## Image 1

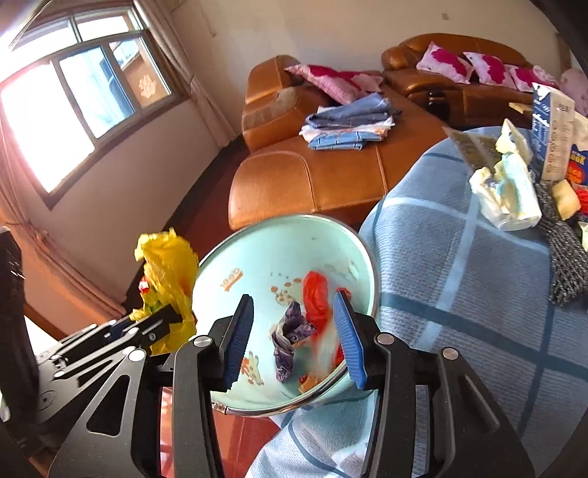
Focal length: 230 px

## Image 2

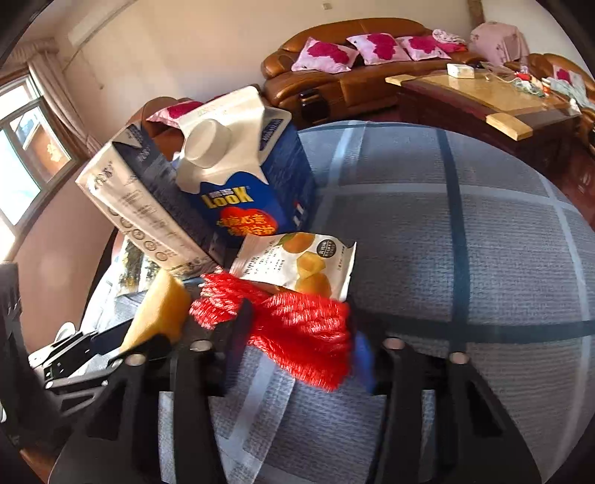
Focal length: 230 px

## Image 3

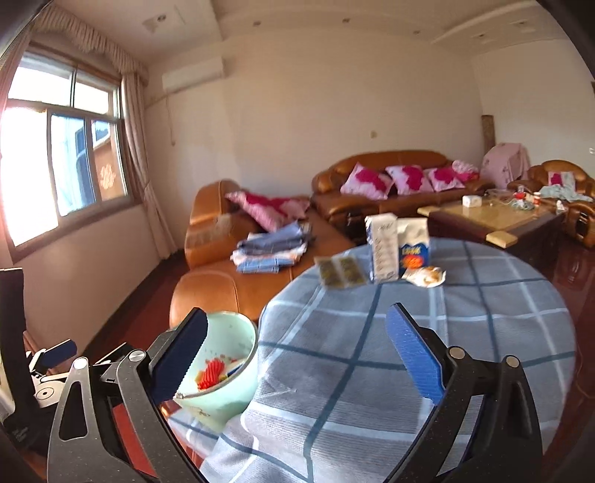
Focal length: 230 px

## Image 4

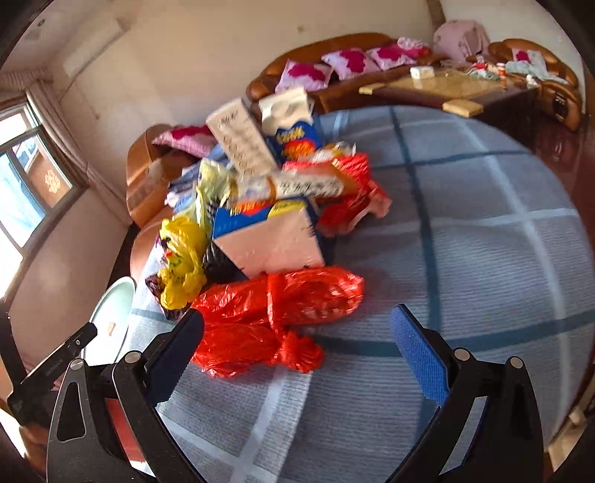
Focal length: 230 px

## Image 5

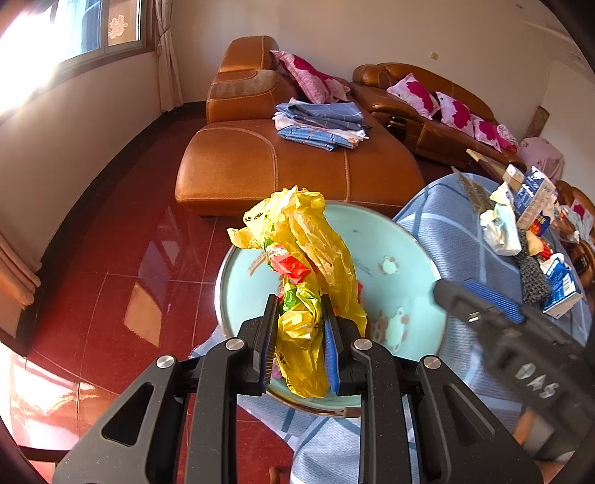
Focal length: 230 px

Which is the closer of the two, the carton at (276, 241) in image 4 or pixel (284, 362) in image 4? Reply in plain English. Pixel (284, 362) in image 4, it seems.
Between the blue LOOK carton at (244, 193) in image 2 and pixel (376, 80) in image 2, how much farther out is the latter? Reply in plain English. 1136 millimeters farther.
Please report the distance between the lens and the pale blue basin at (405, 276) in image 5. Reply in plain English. Roughly 255 millimeters from the viewpoint.
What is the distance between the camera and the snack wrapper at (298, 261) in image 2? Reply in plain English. I'd say 131 millimeters.
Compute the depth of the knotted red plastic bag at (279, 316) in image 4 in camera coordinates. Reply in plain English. It's 156 millimeters away.
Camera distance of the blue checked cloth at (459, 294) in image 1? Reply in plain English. 125 millimeters, roughly.
